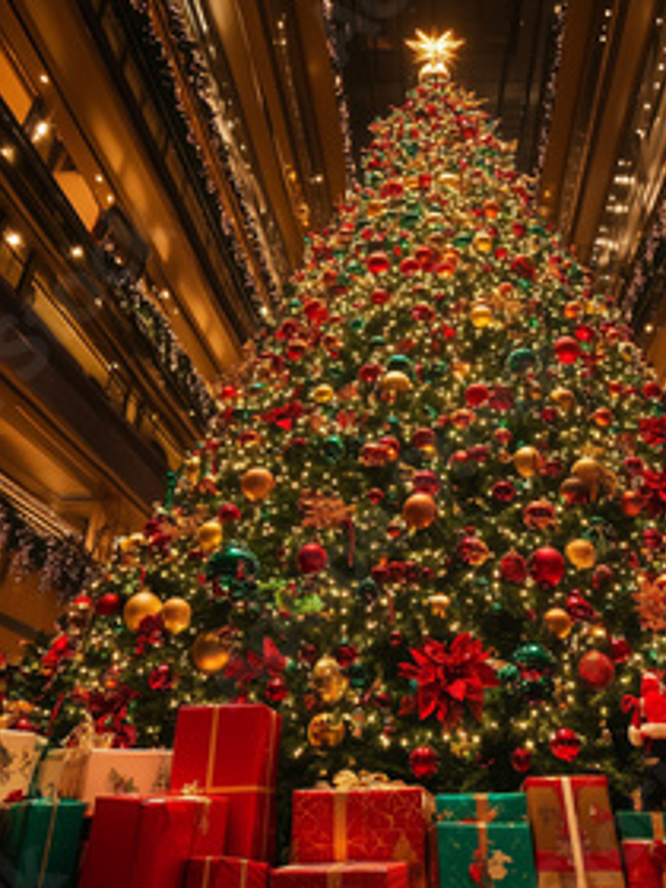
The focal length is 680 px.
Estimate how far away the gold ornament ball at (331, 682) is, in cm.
293.8
